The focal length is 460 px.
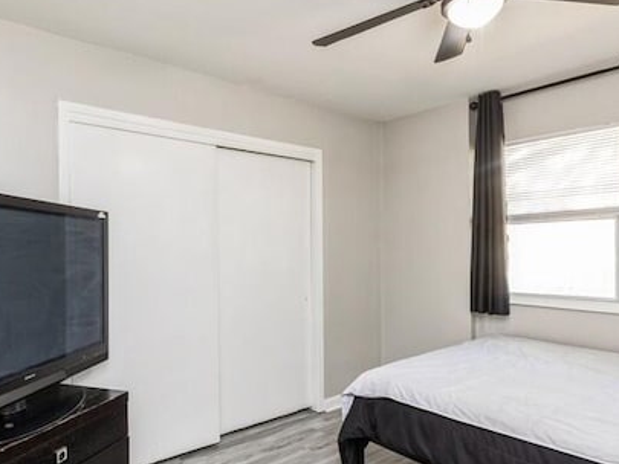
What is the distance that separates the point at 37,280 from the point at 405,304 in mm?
3027

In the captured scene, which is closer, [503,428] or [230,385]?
[503,428]

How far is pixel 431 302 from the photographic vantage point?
3.91m

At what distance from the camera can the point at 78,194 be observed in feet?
7.96

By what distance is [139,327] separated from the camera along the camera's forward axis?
2662 millimetres

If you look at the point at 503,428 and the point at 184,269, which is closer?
the point at 503,428

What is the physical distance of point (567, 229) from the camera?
3326 mm

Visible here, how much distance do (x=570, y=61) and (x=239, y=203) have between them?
2.33 metres

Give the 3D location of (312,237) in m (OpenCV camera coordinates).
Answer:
(0.01, 0.04, 3.74)

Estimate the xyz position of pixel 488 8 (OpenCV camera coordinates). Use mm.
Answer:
(625, -792, 1690)

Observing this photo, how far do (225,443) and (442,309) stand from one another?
6.46 feet

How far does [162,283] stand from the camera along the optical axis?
109 inches

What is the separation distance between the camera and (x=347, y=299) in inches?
156

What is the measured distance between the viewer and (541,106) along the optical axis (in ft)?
11.2

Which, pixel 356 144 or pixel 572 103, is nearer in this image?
pixel 572 103

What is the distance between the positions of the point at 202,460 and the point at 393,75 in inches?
109

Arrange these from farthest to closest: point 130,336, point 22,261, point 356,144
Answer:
point 356,144
point 130,336
point 22,261

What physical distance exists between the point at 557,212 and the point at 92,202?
9.96ft

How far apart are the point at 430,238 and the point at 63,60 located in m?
2.96

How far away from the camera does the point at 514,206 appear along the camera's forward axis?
356cm

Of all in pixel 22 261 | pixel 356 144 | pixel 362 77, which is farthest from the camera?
pixel 356 144

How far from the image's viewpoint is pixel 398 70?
120 inches

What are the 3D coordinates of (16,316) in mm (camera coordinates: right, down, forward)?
(-1159, 334, 1727)
